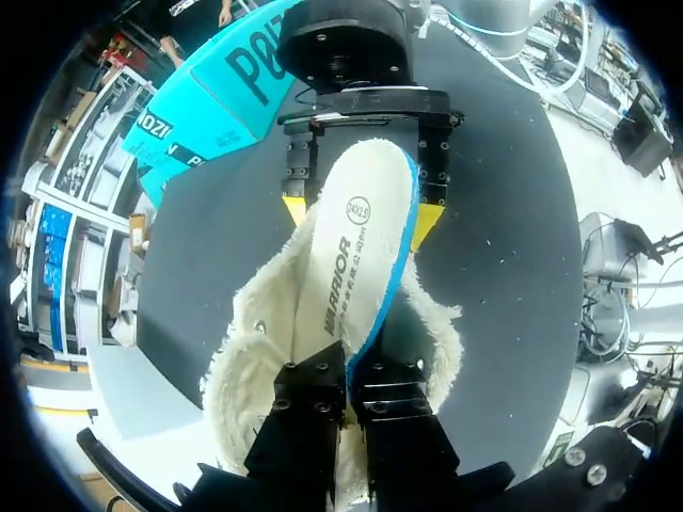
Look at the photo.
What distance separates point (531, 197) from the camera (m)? 0.169 m.
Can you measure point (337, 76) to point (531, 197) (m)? 0.218 m.
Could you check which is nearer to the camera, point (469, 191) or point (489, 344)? Point (489, 344).
